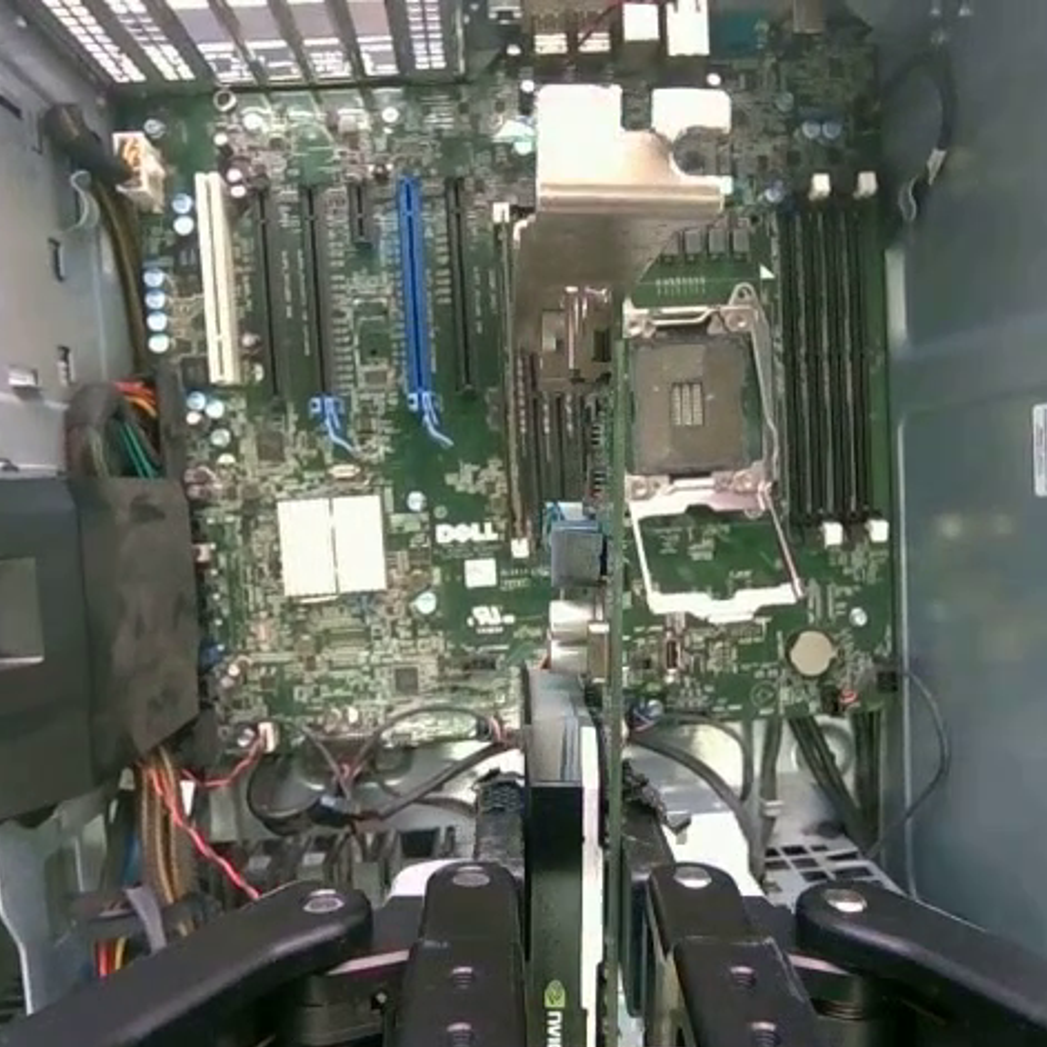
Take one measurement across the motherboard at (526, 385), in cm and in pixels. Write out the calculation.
Real size ≈ 30.5 cm
Opposite edges: (184, 410), (883, 360)
Size in the image = √((883 − 184)² + (410 − 360)²) = 701 px
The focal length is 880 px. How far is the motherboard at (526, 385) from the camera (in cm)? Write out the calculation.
Distance from the camera = focal length × real size / size in the image = 880 × 30.5 / 701 = 38.3 cm
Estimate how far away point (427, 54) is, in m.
0.35
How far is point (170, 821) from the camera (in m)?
0.31
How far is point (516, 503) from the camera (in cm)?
37.4
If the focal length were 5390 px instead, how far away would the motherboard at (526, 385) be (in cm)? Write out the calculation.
Distance from the camera = focal length × real size / size in the image = 5390 × 30.5 / 701 = 234.5 cm
